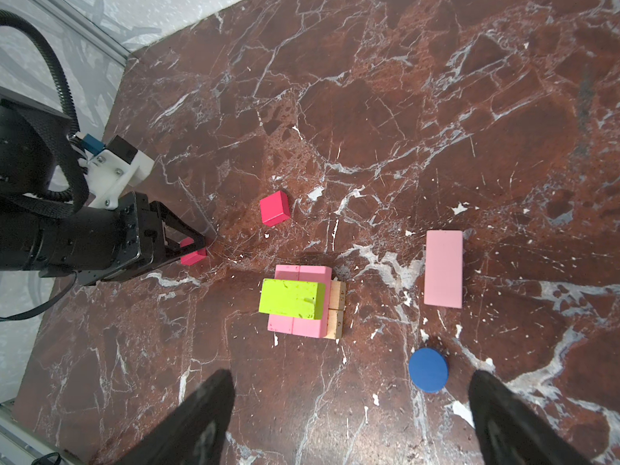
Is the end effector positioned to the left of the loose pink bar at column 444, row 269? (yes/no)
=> yes
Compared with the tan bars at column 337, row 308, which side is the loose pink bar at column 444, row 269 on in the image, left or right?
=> right
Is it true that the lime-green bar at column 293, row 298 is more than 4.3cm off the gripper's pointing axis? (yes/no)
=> yes
